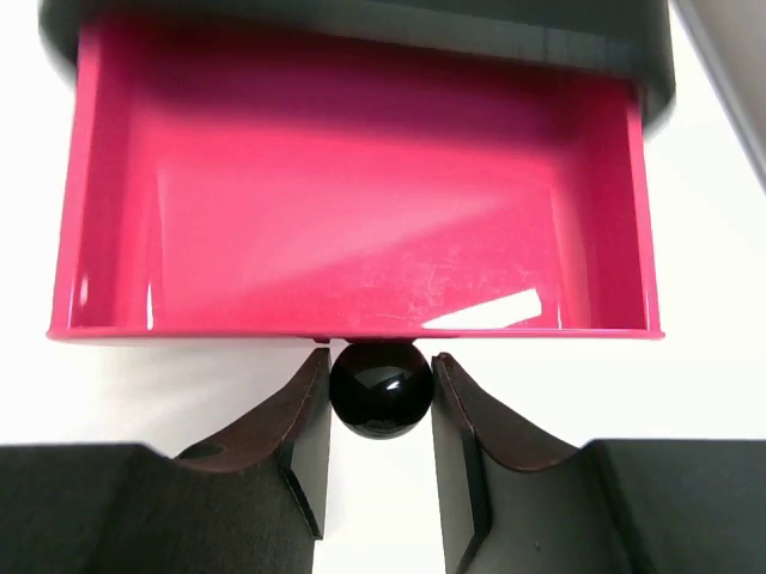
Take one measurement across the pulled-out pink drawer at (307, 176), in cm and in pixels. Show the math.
Real span ≈ 17.3 cm
Edges: (68, 176), (644, 176)
Span in pixels = 644 - 68 = 576 px
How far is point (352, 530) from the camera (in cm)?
26.7
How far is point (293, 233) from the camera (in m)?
0.157
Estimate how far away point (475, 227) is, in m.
0.169
